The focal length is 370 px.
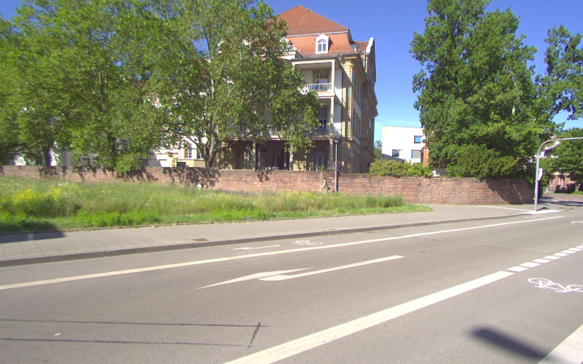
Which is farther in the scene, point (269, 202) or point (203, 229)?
point (269, 202)

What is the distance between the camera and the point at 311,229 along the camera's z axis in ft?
40.0

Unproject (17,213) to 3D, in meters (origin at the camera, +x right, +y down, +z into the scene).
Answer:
(-7.76, 0.87, 10.71)

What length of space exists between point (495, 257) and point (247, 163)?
36.4 m

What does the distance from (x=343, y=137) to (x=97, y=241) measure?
35.4 meters

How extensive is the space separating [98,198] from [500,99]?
102ft

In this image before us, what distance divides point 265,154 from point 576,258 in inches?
1485

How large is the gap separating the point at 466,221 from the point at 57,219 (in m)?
16.4

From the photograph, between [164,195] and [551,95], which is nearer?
[164,195]

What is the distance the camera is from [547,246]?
9972 mm

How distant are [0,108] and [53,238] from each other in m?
32.5

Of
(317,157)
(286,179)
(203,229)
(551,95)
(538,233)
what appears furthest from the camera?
(317,157)

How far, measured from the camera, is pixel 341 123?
4245cm

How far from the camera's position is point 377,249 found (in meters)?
9.24

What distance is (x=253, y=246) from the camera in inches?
374

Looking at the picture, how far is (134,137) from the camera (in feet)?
115

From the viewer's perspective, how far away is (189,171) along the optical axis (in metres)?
33.3

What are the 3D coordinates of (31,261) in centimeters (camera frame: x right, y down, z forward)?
(-499, 148, 724)

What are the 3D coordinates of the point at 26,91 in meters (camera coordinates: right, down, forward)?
(-23.35, -7.69, 33.48)

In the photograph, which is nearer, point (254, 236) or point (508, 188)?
point (254, 236)

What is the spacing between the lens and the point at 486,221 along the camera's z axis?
1717cm

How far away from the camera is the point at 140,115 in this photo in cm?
2813

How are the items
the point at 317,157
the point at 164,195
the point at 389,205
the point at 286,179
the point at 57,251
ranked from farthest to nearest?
the point at 317,157 > the point at 286,179 > the point at 389,205 > the point at 164,195 > the point at 57,251
